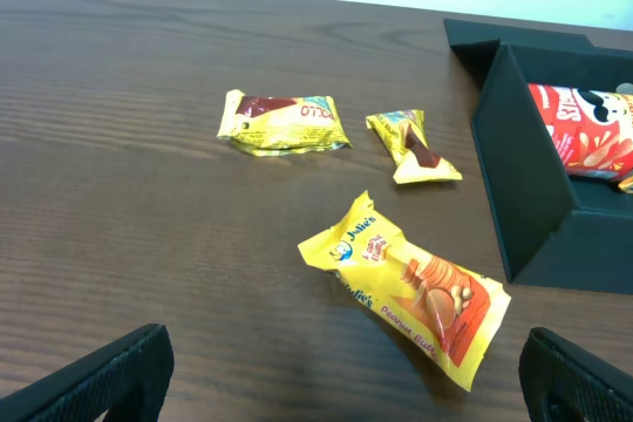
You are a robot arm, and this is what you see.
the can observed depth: 10.7 inches
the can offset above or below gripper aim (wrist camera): up: 0.3 inches
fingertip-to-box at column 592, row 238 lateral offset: right: 5.4 inches
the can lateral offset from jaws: right: 7.3 inches
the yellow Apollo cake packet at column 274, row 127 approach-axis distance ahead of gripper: 9.0 inches
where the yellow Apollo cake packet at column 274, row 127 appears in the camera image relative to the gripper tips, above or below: above
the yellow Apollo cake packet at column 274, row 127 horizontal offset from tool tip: left: 2.1 inches
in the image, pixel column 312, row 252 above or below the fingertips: above
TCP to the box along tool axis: 4.3 inches
